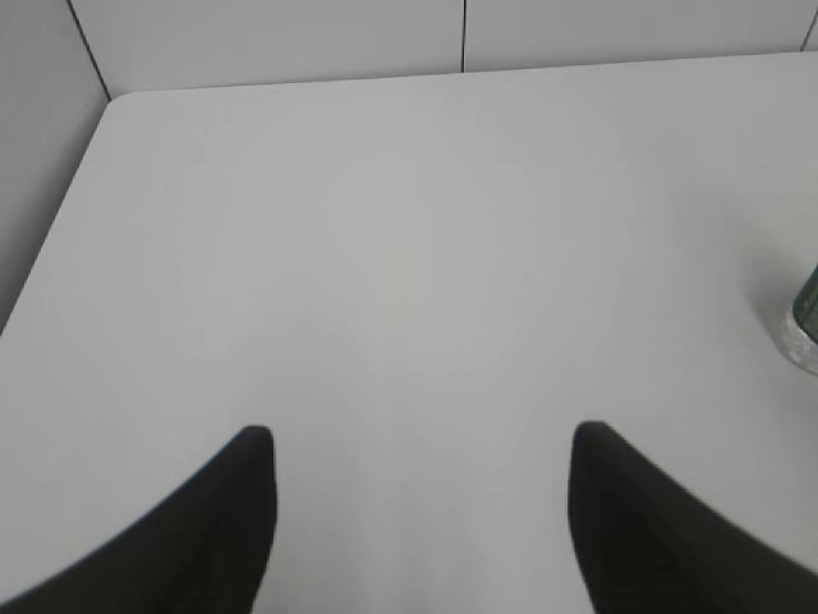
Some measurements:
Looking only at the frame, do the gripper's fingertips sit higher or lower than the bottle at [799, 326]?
Lower.
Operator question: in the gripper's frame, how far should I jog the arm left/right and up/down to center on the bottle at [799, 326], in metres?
Right 0.252 metres, down 0.098 metres.
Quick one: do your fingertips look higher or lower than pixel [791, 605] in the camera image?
Higher.
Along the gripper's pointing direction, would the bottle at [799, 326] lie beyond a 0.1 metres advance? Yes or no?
Yes.
